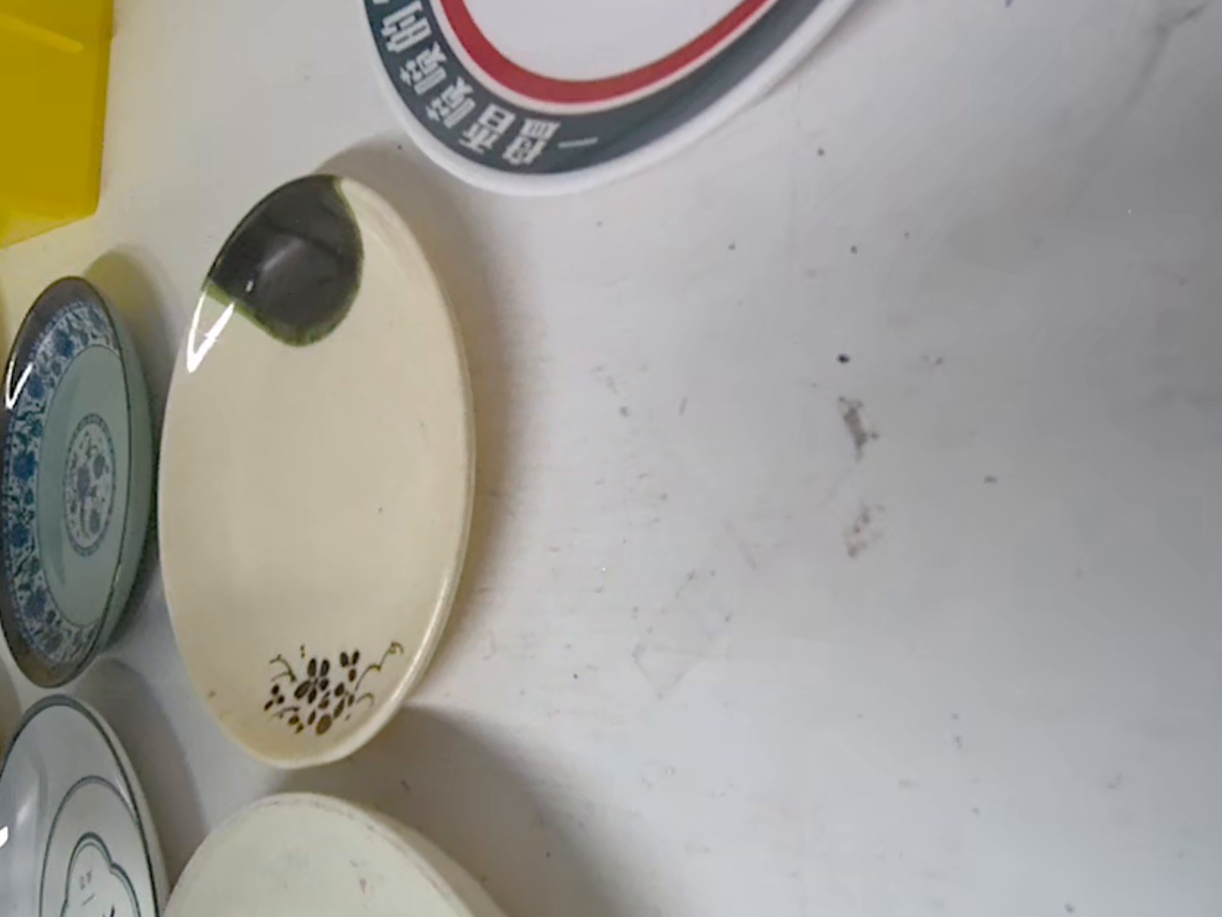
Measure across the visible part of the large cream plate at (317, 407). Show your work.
Physical span ≈ 14.9 cm
Edges: (315, 176), (315, 762)
Span in the image = 762 - 176 = 586 px
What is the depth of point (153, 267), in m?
0.380
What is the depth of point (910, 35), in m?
0.174
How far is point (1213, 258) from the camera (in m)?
0.140
